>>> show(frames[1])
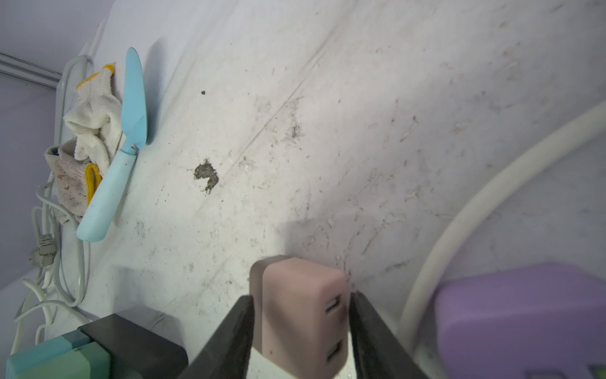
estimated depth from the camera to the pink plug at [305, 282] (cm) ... 8.6
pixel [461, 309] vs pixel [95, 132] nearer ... pixel [461, 309]
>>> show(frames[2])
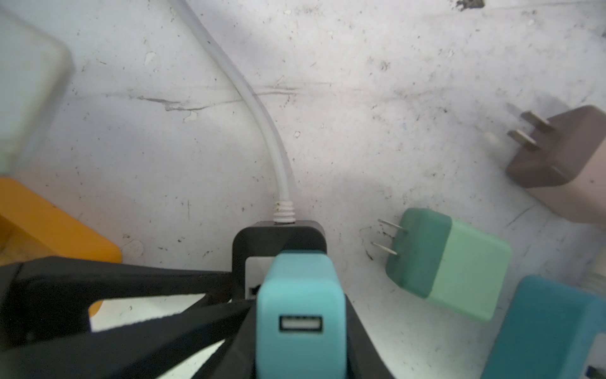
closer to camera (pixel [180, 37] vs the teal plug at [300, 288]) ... teal plug at [300, 288]
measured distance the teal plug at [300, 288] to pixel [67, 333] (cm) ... 9.1
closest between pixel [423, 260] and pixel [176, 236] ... pixel [423, 260]
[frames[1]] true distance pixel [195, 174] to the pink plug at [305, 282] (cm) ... 14.1
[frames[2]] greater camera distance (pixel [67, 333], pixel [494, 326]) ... pixel [494, 326]
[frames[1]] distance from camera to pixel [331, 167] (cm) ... 11.8
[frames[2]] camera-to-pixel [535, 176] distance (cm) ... 11.5
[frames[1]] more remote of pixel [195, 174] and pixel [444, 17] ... pixel [195, 174]
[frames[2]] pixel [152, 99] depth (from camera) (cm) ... 15.4
